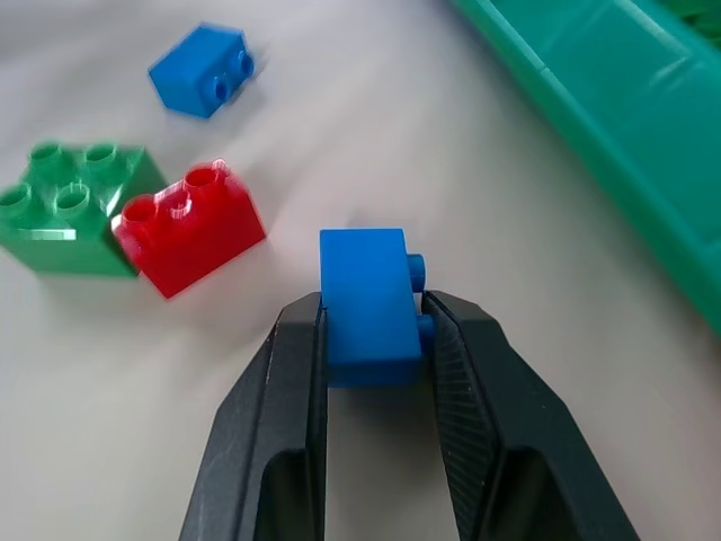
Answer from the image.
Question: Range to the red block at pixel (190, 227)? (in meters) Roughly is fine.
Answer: Looks like 0.11 meters.

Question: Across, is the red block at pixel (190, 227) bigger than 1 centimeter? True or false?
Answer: True

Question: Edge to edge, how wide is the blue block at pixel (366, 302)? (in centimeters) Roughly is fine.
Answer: 2 centimeters or so.

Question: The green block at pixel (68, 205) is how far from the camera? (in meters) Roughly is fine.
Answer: It's about 0.11 meters away.

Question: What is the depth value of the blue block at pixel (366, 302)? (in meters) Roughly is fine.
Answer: Its depth is about 0.09 meters.

